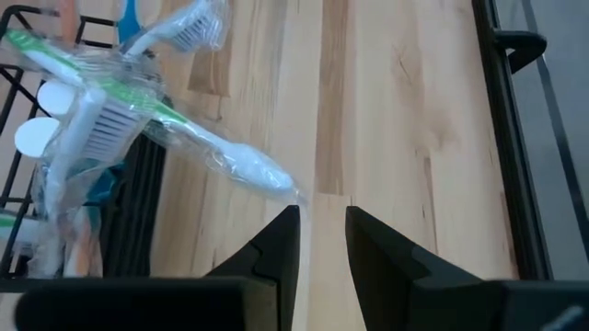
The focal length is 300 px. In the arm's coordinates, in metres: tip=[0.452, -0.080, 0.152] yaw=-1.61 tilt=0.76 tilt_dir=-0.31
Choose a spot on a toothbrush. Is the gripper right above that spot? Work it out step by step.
Toothbrush: at (190, 28)
Where the gripper would land: (260, 254)
Gap right in the picture ≈ -0.056 m
Gap up in the picture ≈ 0.081 m
Picture right, in the arm's axes = (cos(yaw), sin(yaw)) = (cos(-1.61), sin(-1.61)) = (-0.039, -0.999)
Picture up, in the arm's axes = (-sin(yaw), cos(yaw)) = (0.999, -0.039)
Move = gap right × picture right + gap up × picture up = -0.056 × (-0.039, -0.999) + 0.081 × (0.999, -0.039) = (0.083, 0.053) m
Goal = tip + move = (0.452, -0.080) + (0.083, 0.053) = (0.535, -0.027) m
Distance to move = √(0.083² + 0.053²) = 0.098 m
Lined up (within 0.02 m)? 0.098 ≥ 0.02, so no
